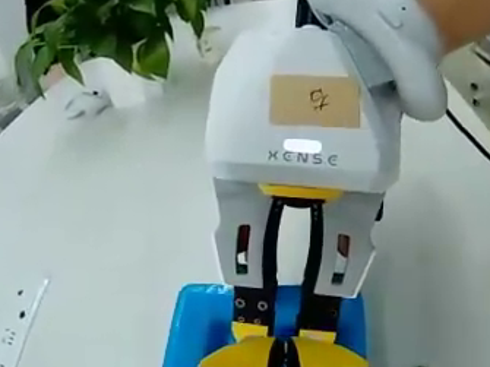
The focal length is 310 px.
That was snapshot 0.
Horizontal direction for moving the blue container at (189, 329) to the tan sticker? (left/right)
right
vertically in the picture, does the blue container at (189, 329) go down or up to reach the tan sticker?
up
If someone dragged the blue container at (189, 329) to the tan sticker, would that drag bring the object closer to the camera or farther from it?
closer
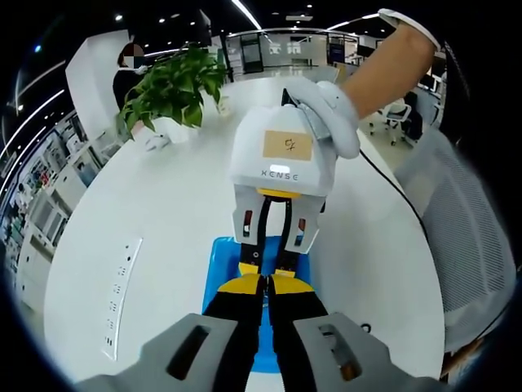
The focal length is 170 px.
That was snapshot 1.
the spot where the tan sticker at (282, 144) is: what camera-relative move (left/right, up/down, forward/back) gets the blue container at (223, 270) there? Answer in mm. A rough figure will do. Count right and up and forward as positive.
67, 130, -135
